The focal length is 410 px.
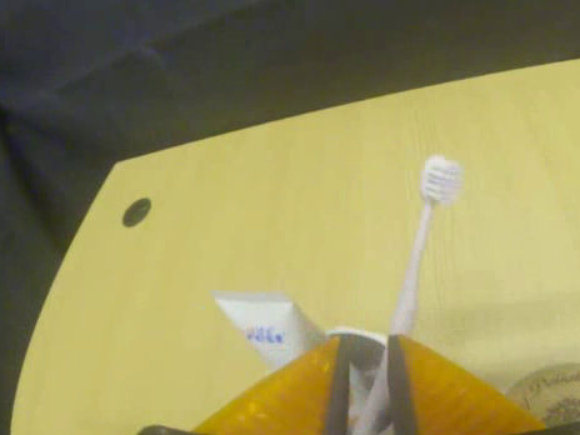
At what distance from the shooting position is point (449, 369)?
11.6cm

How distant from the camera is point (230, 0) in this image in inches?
16.74

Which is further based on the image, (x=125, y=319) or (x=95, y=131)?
(x=95, y=131)

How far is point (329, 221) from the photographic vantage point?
1.346 feet

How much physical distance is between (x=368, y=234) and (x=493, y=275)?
12.8 centimetres

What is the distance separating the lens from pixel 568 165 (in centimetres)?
31.6

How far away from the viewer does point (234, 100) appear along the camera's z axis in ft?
1.859

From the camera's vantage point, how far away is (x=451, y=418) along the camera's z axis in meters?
0.088

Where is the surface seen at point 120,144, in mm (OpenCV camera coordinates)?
(-311, -137, 667)

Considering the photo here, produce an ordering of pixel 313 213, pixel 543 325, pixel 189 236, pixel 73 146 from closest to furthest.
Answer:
pixel 543 325 → pixel 313 213 → pixel 189 236 → pixel 73 146

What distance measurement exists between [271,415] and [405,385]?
1.63 inches

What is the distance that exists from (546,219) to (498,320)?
115 millimetres

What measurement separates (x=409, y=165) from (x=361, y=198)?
6.7cm

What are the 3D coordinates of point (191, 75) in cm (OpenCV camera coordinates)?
(-15.0, -22.6, 53.8)

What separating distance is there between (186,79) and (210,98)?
0.049 meters

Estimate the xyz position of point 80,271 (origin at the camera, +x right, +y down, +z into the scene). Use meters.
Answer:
(-0.328, 0.103, 0.558)

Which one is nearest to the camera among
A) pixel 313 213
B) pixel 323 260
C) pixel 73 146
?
pixel 323 260

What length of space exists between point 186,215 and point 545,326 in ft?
1.453

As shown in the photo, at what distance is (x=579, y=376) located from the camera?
0.658ft

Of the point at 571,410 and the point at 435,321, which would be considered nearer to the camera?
the point at 571,410

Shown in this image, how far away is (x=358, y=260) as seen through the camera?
36.1cm

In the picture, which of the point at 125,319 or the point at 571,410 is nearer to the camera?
the point at 571,410

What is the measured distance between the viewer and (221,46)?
0.487 metres
